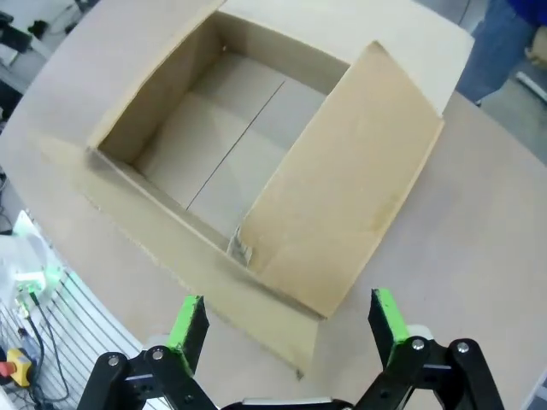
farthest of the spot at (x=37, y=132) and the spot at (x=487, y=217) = spot at (x=37, y=132)
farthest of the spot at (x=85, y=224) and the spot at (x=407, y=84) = spot at (x=85, y=224)
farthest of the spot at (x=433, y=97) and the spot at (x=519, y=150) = spot at (x=519, y=150)
